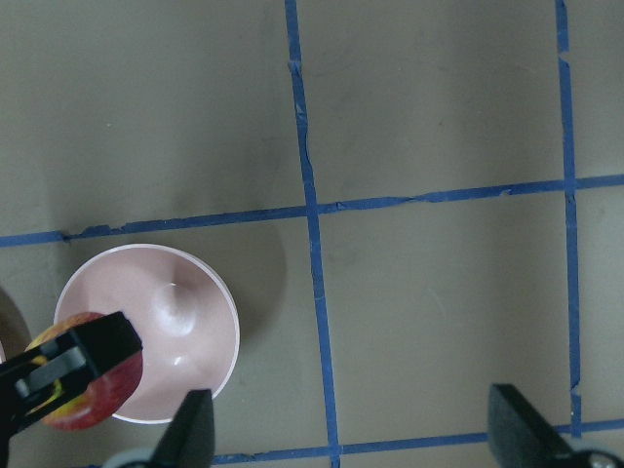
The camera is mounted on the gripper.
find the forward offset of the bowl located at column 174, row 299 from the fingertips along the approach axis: about 26.6 cm
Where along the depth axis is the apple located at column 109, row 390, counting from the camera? about 25.7 cm
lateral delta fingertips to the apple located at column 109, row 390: left by 12.9 cm
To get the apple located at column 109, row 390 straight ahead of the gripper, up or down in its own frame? down
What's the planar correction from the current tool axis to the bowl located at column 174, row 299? left by 14.5 cm and down by 2.9 cm
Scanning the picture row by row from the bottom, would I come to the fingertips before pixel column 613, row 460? no
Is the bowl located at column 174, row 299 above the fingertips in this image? yes
